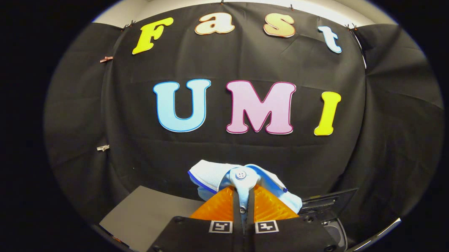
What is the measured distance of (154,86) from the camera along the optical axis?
2.297ft

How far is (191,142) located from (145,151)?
353mm

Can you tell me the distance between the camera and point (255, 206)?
0.090m

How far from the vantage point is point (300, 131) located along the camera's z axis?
722 millimetres

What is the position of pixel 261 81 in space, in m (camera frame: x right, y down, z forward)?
(0.189, -0.269, 0.674)

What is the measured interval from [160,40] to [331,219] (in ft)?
4.574

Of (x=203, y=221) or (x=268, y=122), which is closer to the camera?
(x=203, y=221)

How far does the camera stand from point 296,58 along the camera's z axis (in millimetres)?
627

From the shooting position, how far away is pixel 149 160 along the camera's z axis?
32.04 inches

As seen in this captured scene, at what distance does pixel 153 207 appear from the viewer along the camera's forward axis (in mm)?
302

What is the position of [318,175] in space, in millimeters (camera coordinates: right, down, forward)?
(680, 423, 784)

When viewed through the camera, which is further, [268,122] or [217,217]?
[268,122]

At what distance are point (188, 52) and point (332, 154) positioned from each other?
1.195 meters

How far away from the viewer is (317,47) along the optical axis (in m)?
0.589

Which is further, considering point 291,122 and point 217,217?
point 291,122

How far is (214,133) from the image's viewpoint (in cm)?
75.0

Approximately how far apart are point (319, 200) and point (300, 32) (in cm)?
101.3
